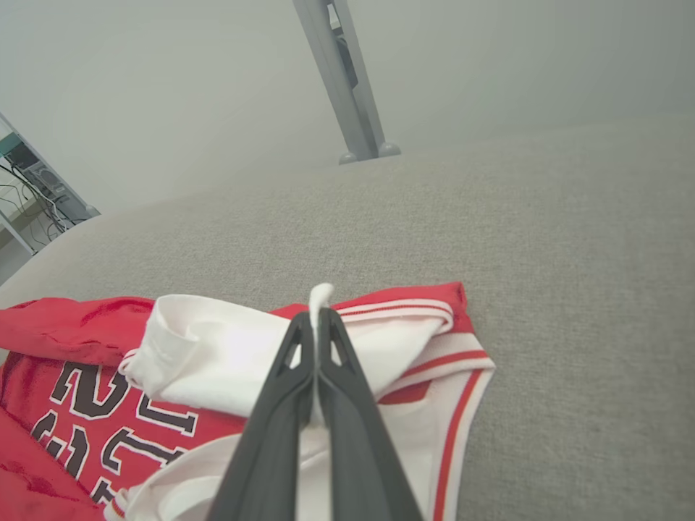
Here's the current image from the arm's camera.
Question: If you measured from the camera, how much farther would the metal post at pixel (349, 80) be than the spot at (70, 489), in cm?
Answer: 45.6 cm.

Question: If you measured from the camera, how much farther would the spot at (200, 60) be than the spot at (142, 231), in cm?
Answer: 21.1 cm.

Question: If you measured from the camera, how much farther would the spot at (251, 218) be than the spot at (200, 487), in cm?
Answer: 25.2 cm.

